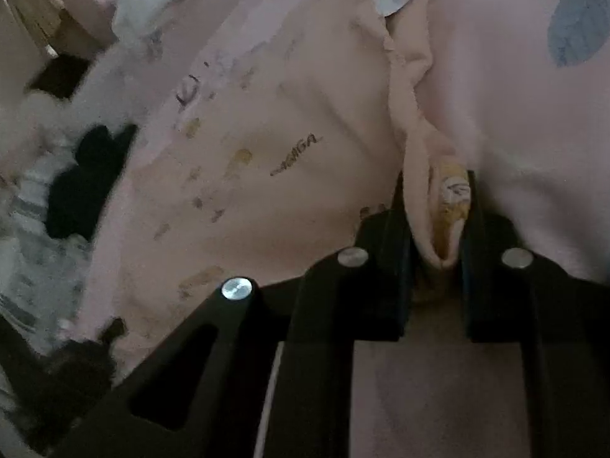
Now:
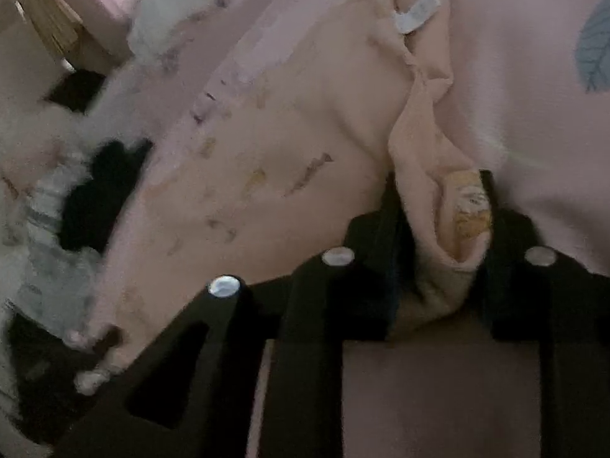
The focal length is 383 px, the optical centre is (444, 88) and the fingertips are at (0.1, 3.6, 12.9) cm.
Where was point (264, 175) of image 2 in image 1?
[249, 155]
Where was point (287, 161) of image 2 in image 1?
[273, 141]
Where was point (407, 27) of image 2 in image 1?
[387, 10]
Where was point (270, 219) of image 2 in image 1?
[256, 198]
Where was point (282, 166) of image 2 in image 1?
[268, 147]
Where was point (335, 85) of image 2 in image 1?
[319, 67]
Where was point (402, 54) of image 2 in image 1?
[382, 37]
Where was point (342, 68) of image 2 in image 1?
[325, 51]
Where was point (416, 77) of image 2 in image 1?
[395, 59]
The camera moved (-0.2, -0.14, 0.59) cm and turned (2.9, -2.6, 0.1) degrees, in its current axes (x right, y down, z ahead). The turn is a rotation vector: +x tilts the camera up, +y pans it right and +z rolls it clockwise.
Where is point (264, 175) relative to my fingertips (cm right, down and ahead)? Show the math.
Same point in image 1: (249, 155)
Lens distortion: too large to triangulate
Depth by eye ≈ 16.4 cm
Right of the camera ≈ -8.6 cm
Down from the camera ≈ 4.1 cm
Offset = (right, down, depth) − fingertips = (-8.6, 4.1, 16.4) − (0.1, 3.6, 12.9) = (-8.7, 0.5, 3.5) cm
Would the fingertips close on that exact spot? no
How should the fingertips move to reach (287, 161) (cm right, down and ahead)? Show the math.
Same point in image 1: (273, 141)
Lens distortion: too large to triangulate
Depth by eye ≈ 15.7 cm
Right of the camera ≈ -6.9 cm
Down from the camera ≈ 3.2 cm
Offset = (right, down, depth) − fingertips = (-6.9, 3.2, 15.7) − (0.1, 3.6, 12.9) = (-7.0, -0.4, 2.8) cm
Would the fingertips close on that exact spot? no
